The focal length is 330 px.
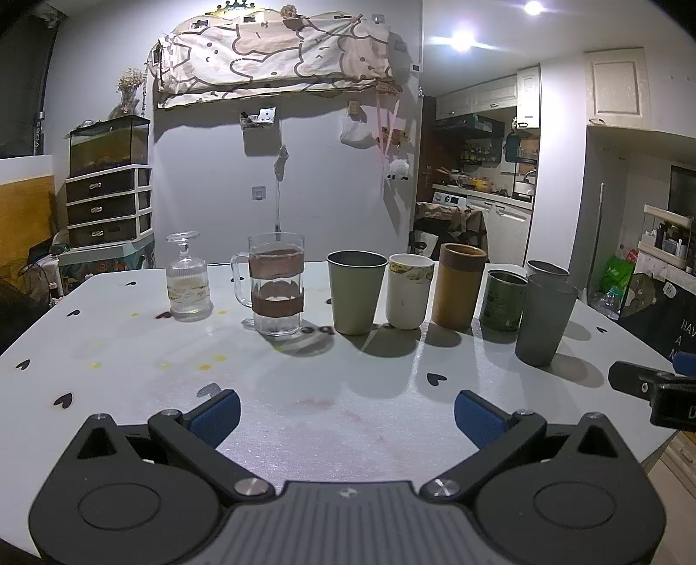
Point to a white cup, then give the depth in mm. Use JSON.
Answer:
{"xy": [409, 291], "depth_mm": 434}

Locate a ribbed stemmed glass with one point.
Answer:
(188, 280)

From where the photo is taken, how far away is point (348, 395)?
330 millimetres

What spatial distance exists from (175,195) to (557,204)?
81.55 inches

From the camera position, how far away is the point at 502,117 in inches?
89.96

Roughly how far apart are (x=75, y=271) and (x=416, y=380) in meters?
1.208

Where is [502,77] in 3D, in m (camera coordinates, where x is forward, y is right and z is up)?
(1.868, 1.255, 1.942)

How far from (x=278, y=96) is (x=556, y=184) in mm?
1668

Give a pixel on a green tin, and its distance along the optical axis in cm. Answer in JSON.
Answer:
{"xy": [505, 300], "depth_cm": 46.4}

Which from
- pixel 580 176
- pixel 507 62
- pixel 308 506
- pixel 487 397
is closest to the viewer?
pixel 308 506

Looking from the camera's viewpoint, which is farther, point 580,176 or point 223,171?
point 580,176

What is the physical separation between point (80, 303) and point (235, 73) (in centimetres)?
102.2

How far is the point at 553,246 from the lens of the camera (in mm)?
1699

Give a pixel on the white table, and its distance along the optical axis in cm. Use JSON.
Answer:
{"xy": [305, 417], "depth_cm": 29.5}

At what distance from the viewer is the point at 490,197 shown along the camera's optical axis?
2327 millimetres

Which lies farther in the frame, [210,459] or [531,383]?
[531,383]

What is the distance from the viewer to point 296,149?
116.1 centimetres

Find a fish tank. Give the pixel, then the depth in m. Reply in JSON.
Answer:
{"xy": [110, 150], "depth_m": 0.828}

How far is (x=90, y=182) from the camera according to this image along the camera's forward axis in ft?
2.703

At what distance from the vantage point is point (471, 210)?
151.3 centimetres

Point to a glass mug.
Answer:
(276,285)

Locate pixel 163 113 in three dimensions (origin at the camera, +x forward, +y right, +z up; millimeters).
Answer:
(964, -744, 824)

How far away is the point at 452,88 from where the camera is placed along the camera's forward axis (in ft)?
8.300
